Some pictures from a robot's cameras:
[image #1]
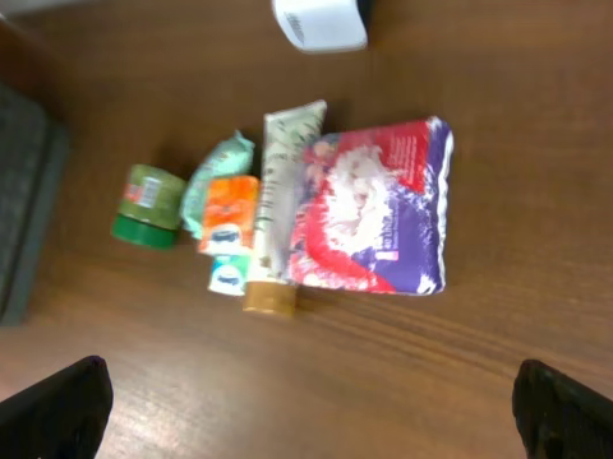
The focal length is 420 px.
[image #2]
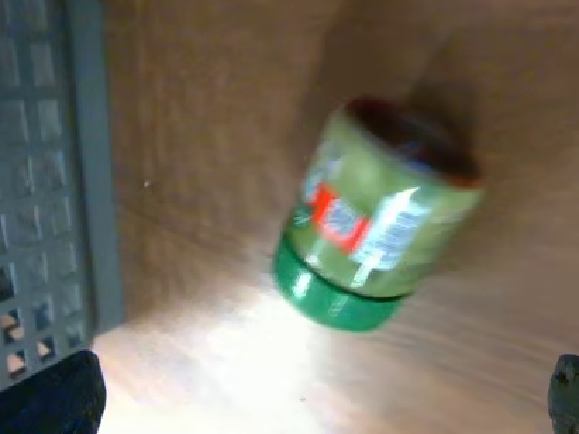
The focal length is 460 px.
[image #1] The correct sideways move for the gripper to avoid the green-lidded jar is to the right.
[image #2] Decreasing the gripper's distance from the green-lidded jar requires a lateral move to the right.
